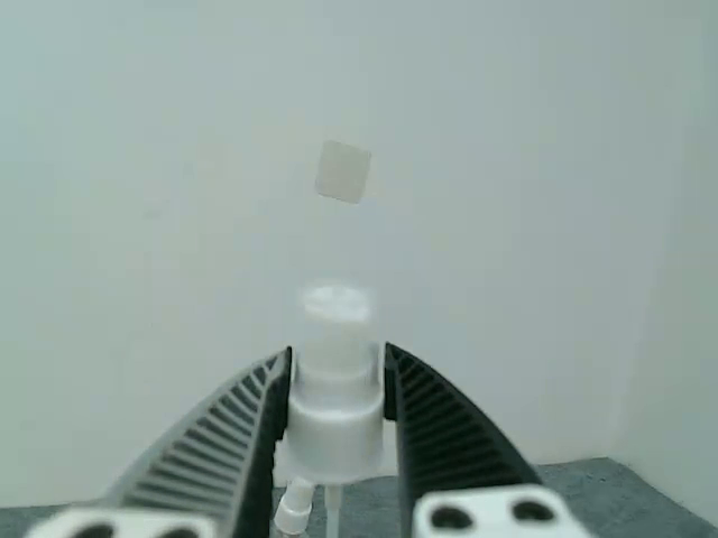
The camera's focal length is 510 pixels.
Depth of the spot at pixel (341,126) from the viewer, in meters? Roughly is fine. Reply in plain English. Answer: In this image, the depth of the spot at pixel (341,126) is roughly 0.53 meters.
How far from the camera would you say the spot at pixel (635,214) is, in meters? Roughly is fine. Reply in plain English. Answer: The spot at pixel (635,214) appears at a camera distance of 0.68 meters.
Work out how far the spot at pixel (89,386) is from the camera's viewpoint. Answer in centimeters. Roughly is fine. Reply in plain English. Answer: The spot at pixel (89,386) lies at roughly 50 centimeters from the camera.
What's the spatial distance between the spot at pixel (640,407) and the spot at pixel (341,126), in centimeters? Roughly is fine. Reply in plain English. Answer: A straight line from the spot at pixel (640,407) to the spot at pixel (341,126) would be 59 centimeters long.
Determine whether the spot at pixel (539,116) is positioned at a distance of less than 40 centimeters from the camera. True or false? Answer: False
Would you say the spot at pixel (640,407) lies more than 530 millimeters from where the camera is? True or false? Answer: True
